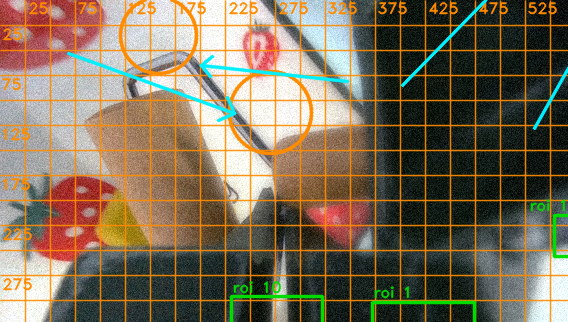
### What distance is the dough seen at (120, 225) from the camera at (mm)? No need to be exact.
166 mm

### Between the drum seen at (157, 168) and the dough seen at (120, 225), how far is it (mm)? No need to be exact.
82 mm

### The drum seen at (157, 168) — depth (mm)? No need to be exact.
109 mm

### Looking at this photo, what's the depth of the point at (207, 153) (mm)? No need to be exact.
125 mm

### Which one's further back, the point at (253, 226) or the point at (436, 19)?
the point at (253, 226)

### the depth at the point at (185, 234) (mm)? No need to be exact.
115 mm

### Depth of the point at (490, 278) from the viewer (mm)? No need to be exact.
311 mm

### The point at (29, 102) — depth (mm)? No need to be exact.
156 mm

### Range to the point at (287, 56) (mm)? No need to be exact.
235 mm

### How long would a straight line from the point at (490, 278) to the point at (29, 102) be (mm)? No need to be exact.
425 mm

